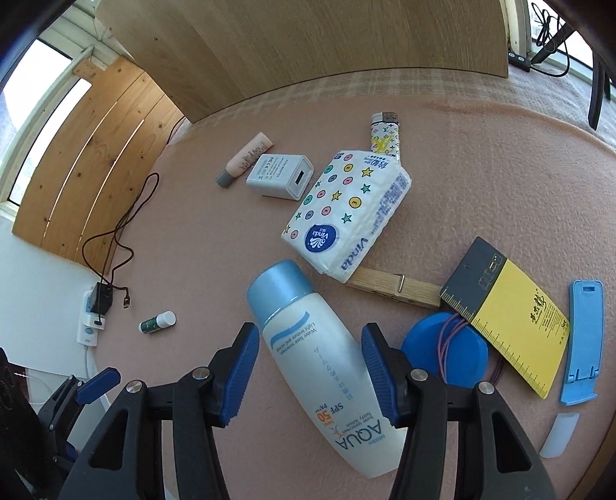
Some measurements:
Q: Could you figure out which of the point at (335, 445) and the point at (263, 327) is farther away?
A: the point at (263, 327)
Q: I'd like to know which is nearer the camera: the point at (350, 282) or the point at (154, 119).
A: the point at (350, 282)
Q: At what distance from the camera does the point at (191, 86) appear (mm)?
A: 295 millimetres
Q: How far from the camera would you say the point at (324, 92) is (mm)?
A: 227 millimetres
